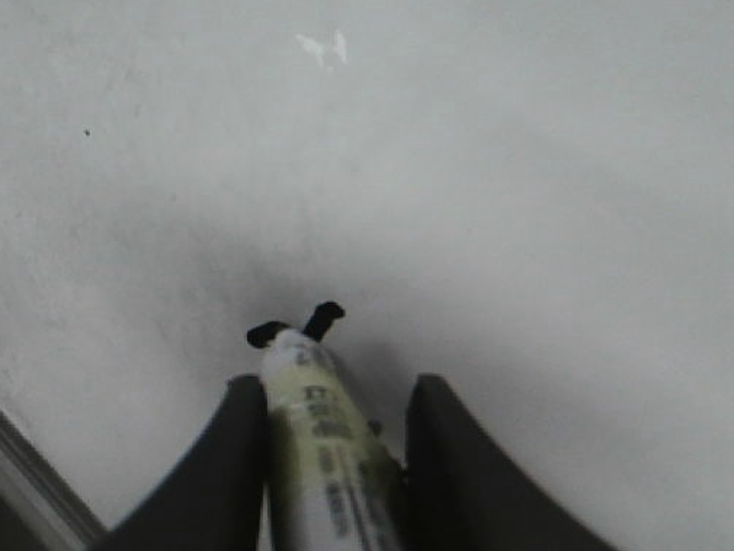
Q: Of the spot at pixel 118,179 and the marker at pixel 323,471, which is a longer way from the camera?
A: The spot at pixel 118,179.
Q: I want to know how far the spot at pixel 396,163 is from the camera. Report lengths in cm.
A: 15.4 centimetres.
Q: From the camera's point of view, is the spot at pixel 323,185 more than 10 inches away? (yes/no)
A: No.
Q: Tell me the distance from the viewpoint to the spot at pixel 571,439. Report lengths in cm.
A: 14.8 centimetres.
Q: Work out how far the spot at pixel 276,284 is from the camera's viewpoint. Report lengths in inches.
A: 6.8 inches.
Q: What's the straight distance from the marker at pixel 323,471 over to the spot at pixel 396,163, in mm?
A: 81 millimetres.
